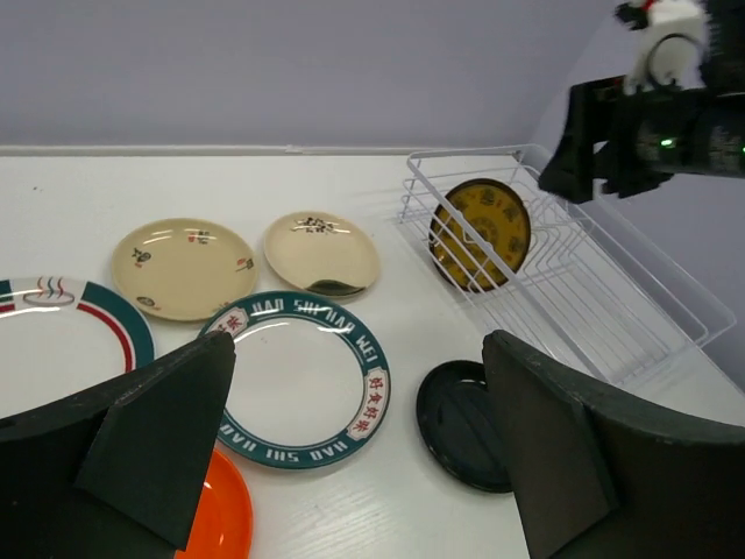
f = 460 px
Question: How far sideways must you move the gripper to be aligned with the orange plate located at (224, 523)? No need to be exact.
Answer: Left: 4 inches

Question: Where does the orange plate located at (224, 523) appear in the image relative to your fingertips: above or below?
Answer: Below

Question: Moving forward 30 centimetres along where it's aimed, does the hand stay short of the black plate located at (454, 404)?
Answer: No

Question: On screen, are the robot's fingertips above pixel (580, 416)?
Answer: Yes

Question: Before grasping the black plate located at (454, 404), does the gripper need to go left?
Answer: No

